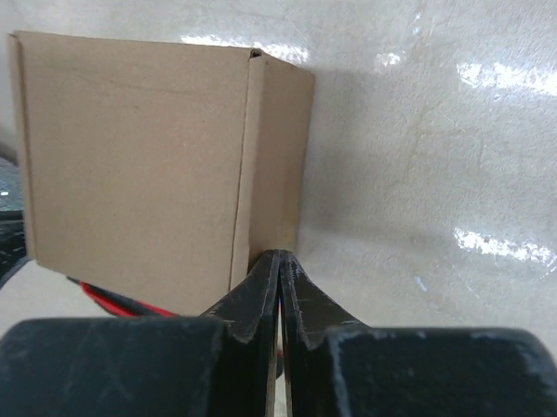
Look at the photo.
What's the camera's distance to the spot at (x=222, y=385)? Roughly is fine. approx. 40 mm
What's the camera's distance to the spot at (x=435, y=146)? Roughly is fine. approx. 161 mm
What's the camera's distance to the spot at (x=461, y=253)? Roughly is fine. approx. 171 mm
What's the camera's distance to the spot at (x=70, y=47)? Roughly is fine. approx. 136 mm
What's the camera's distance to the spot at (x=518, y=135)? Roughly is fine. approx. 149 mm
